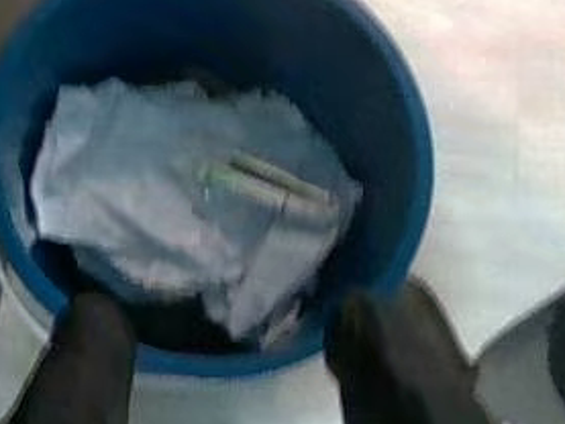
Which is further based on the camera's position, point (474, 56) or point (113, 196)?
point (474, 56)

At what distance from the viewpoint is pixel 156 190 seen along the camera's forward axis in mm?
595

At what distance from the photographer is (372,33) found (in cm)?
54.1

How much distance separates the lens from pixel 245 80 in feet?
2.14

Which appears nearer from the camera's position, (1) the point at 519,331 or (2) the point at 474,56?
(1) the point at 519,331

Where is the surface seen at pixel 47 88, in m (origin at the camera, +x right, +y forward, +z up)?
(-0.160, 0.557, 0.085)

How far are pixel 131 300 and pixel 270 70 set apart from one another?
0.20 metres

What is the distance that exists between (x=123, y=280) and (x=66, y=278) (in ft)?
0.14

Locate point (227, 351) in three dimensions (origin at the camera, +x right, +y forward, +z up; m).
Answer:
(-0.042, 0.621, -0.103)

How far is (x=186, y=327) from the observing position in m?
0.63

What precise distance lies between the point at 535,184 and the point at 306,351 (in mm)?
398

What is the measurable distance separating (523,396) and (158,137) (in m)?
0.30

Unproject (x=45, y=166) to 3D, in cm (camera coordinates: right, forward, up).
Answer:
(-16.2, 55.8, 3.1)

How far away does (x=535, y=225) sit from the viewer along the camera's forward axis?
791 mm

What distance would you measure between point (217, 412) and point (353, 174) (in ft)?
0.78

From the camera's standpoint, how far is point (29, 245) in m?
0.54

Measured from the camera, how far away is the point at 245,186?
60.5cm

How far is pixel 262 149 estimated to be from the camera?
62.7cm

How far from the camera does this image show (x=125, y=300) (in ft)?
2.02

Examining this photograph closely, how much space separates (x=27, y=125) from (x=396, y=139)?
0.24m

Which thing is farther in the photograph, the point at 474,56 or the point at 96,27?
the point at 474,56
